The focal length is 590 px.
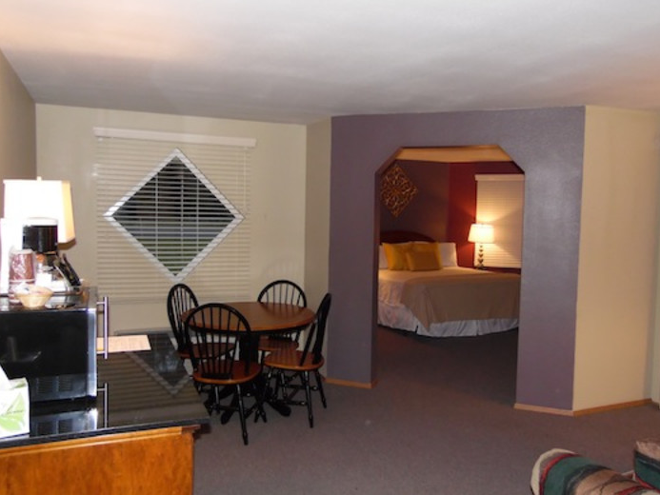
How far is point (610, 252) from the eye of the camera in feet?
14.4

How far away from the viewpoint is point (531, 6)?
2.22 meters

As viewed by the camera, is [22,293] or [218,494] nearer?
[22,293]

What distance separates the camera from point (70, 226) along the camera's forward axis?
2.95m

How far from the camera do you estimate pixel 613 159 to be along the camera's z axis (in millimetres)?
4341

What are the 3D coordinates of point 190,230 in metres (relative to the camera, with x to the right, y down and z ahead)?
(-1.22, -0.15, 5.19)

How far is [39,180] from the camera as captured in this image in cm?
260

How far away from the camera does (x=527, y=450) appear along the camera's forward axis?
3737 millimetres

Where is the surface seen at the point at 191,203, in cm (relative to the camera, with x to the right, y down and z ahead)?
(-120, -38, 517)

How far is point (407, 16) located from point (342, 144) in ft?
8.31

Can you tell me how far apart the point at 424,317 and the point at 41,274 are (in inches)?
195

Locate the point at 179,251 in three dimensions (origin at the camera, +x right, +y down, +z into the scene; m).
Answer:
(-1.30, 0.04, 5.16)

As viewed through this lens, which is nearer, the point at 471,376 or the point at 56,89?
the point at 56,89

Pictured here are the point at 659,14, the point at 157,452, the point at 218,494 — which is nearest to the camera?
the point at 157,452

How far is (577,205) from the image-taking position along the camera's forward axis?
14.1ft

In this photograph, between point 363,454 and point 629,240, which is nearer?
point 363,454

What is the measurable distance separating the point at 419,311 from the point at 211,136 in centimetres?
307

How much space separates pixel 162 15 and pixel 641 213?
12.3 ft

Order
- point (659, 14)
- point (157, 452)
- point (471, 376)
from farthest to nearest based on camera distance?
point (471, 376) > point (659, 14) > point (157, 452)

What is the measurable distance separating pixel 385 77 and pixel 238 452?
2.45 m

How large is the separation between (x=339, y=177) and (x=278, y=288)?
1251 millimetres

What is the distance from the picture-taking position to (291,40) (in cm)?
274

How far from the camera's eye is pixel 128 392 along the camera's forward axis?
7.17 ft
